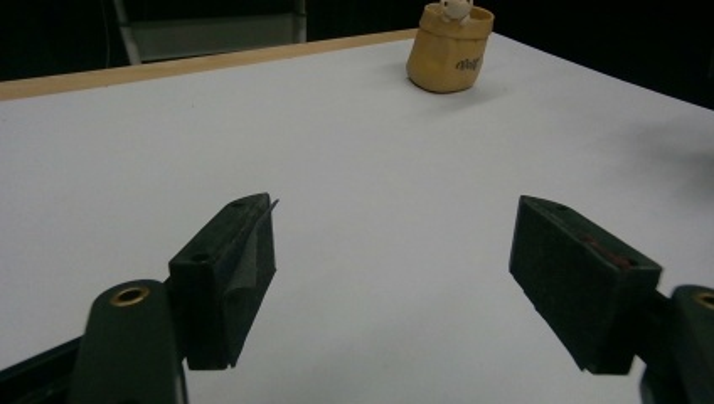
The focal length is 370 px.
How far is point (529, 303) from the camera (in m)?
0.205
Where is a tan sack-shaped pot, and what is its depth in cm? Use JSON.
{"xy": [445, 63], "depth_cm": 38.7}
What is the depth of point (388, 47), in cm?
52.5
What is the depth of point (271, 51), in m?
0.522
